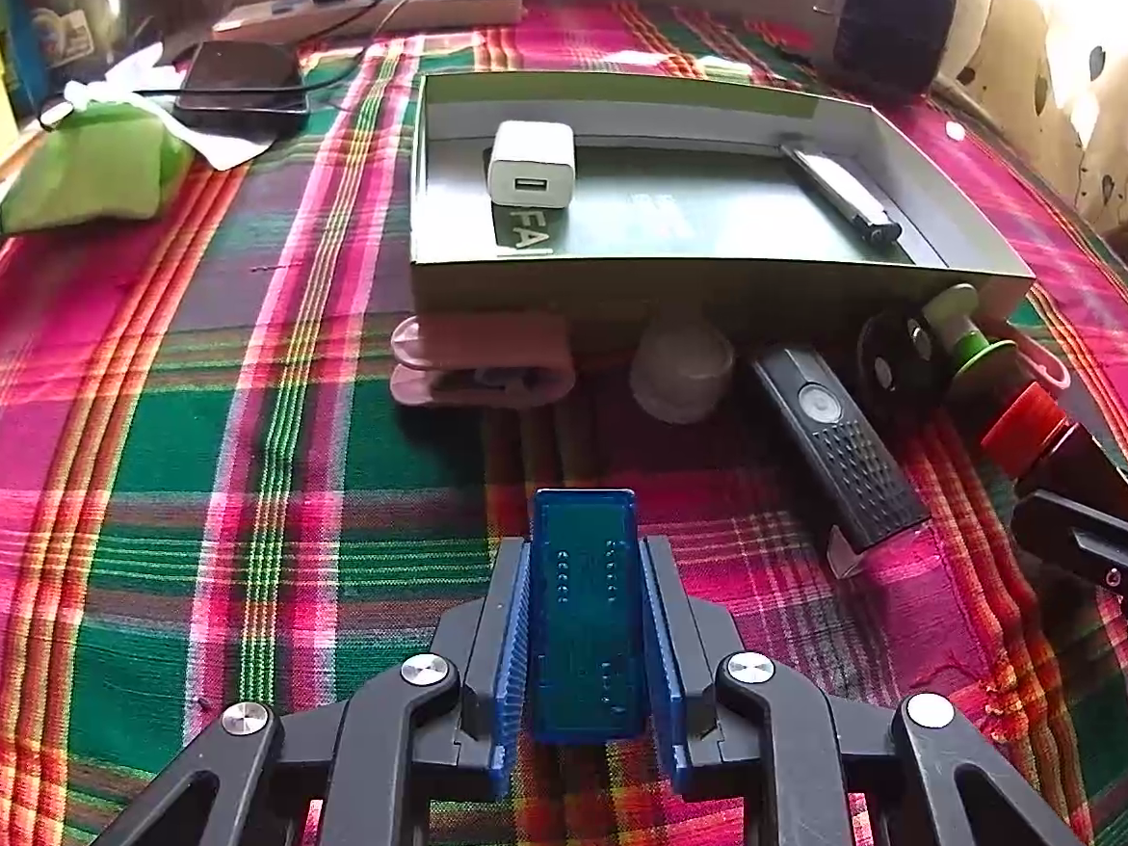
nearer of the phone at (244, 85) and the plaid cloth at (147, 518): the plaid cloth
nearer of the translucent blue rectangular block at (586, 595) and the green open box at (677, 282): the translucent blue rectangular block
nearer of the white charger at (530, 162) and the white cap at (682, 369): the white cap
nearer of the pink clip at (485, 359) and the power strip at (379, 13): the pink clip
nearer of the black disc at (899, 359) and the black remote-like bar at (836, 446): the black remote-like bar
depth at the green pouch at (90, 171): 17.8 centimeters
